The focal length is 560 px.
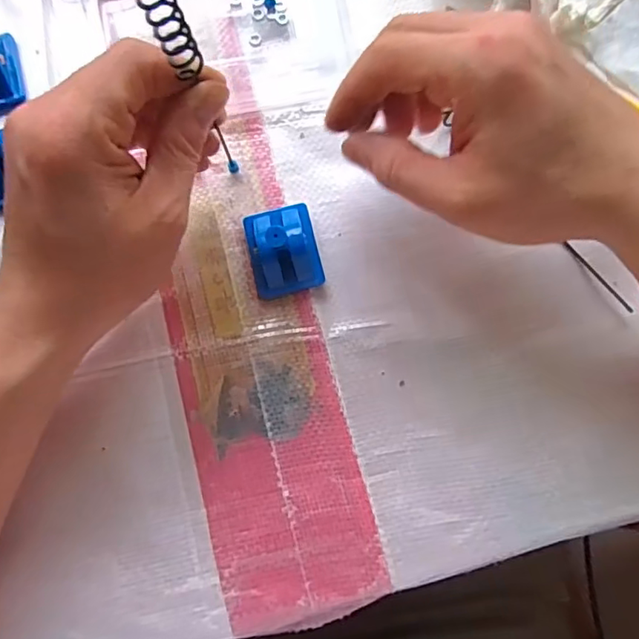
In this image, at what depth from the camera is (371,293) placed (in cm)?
28.6

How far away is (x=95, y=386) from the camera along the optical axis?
26.8 centimetres

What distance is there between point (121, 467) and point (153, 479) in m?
0.02

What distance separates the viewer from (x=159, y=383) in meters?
0.27

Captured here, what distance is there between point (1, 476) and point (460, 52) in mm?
238

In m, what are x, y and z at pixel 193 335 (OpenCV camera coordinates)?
(-0.064, 0.007, 0.278)

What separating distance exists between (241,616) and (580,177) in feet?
0.75

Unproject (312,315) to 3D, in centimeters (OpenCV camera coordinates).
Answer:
(-0.5, -0.3, 28.2)

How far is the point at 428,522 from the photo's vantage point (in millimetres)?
269

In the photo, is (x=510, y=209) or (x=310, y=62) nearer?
(x=510, y=209)

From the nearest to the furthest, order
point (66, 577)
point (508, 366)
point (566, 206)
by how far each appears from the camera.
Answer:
point (566, 206)
point (66, 577)
point (508, 366)

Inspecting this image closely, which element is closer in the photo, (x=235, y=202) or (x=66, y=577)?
(x=66, y=577)

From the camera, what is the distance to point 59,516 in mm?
256

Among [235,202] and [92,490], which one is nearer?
[92,490]

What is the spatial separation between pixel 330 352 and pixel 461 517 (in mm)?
95

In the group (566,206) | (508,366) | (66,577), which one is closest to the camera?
(566,206)

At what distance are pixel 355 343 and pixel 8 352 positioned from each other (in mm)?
154

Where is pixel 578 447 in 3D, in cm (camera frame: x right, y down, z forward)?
(12.2, 5.9, 28.0)

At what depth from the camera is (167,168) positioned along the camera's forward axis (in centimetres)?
21.1

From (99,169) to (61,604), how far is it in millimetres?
192

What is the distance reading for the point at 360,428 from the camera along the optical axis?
10.79 inches

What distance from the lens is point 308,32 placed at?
0.31m

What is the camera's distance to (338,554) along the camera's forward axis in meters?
0.27
